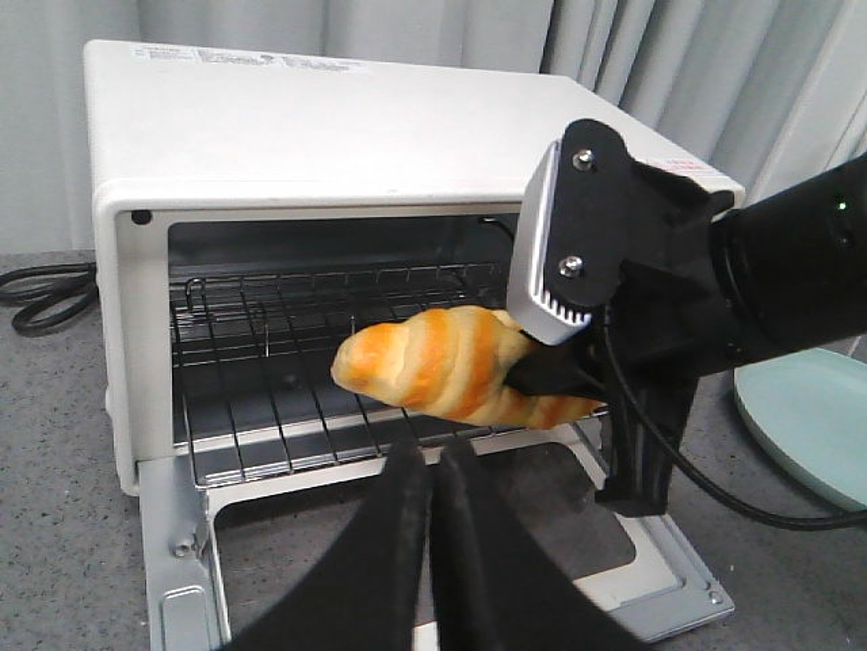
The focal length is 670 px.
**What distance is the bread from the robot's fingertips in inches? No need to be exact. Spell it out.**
Eight inches.

